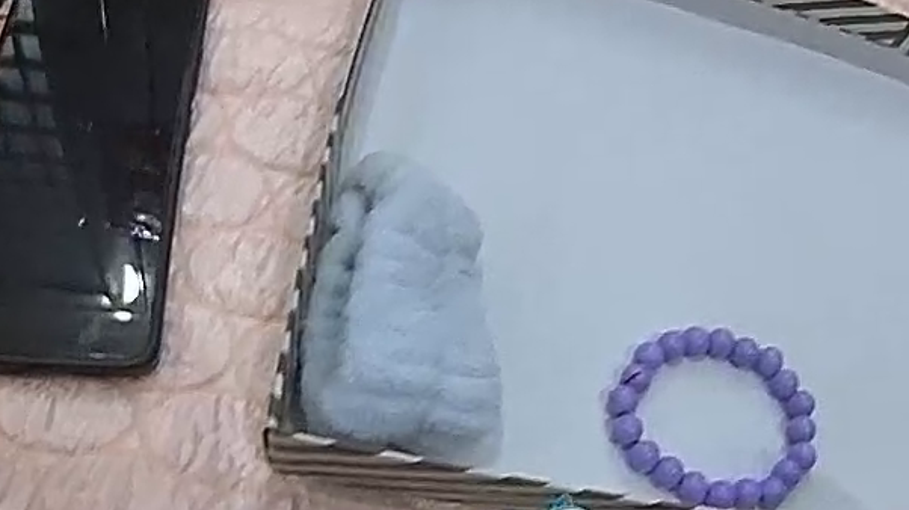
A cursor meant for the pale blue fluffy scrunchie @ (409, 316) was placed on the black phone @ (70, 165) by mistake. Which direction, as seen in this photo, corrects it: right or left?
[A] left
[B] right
B

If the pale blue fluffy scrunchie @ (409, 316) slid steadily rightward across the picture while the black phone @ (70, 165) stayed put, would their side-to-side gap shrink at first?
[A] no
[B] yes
A

